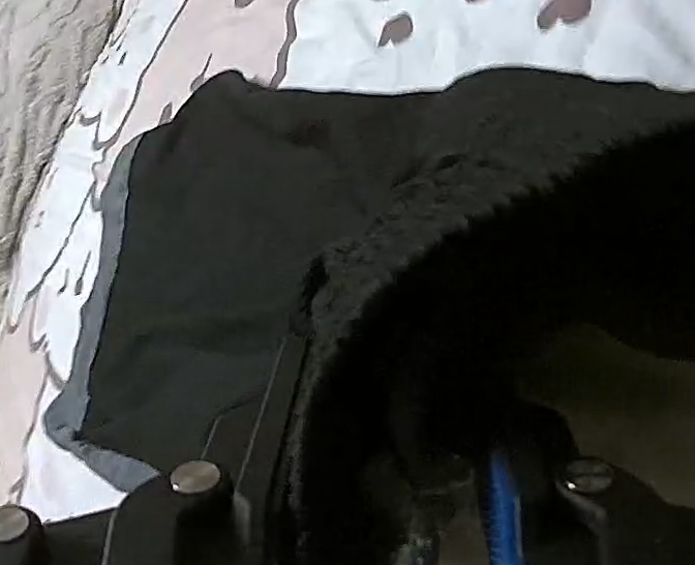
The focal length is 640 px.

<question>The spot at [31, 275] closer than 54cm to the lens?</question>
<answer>No.</answer>
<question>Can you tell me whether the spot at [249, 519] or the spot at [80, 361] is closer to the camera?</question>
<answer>spot at [249, 519]</answer>
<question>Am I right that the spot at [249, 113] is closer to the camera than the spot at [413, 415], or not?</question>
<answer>No.</answer>
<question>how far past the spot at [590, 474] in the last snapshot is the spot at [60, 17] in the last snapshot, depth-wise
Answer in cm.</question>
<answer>71.5</answer>
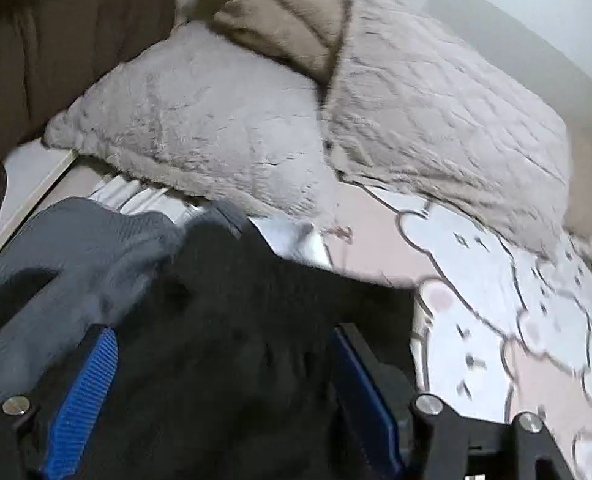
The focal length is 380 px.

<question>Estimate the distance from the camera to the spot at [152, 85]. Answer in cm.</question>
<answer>46.7</answer>
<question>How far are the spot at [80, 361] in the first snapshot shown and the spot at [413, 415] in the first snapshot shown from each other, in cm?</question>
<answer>42.8</answer>
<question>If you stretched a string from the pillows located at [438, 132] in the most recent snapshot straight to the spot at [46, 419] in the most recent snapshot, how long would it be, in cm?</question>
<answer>74.4</answer>
